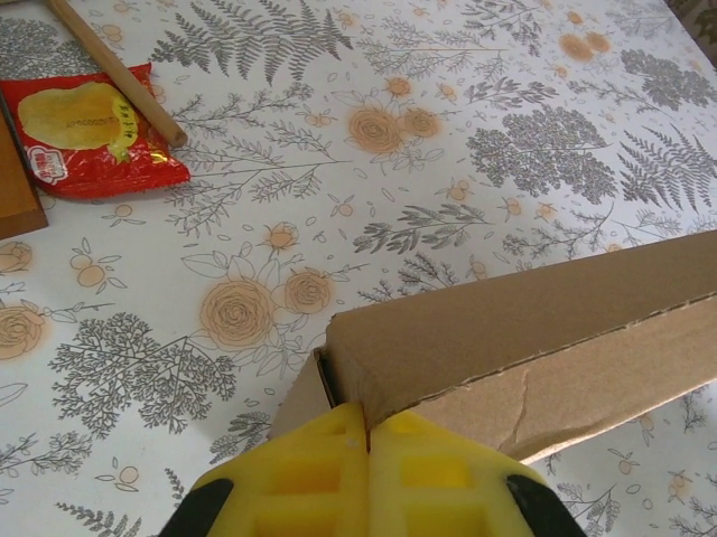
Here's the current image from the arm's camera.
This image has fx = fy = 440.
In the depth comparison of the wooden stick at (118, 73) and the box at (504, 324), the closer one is the box.
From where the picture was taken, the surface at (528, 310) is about 4.6 inches away.
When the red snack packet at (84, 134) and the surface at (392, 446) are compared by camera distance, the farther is the red snack packet at (84, 134).
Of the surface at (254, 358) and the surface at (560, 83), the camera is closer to the surface at (254, 358).
